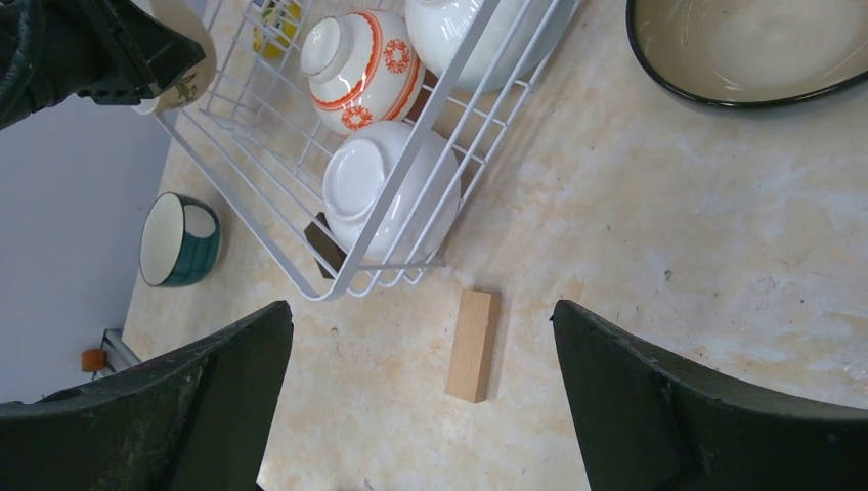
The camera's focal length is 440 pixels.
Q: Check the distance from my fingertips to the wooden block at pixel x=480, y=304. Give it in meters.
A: roughly 0.162 metres
